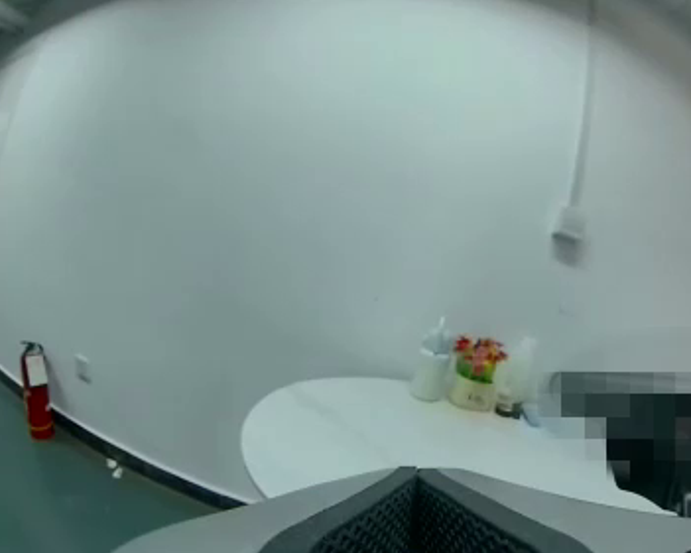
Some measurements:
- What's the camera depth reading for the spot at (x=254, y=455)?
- 0.390 m
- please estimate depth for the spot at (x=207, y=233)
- 0.972 m
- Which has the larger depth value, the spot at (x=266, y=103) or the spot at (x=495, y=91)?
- The spot at (x=266, y=103)
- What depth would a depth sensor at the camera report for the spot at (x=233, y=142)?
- 0.962 m
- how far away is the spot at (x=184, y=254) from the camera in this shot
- 0.991 m
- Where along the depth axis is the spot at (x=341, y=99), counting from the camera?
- 0.891 m
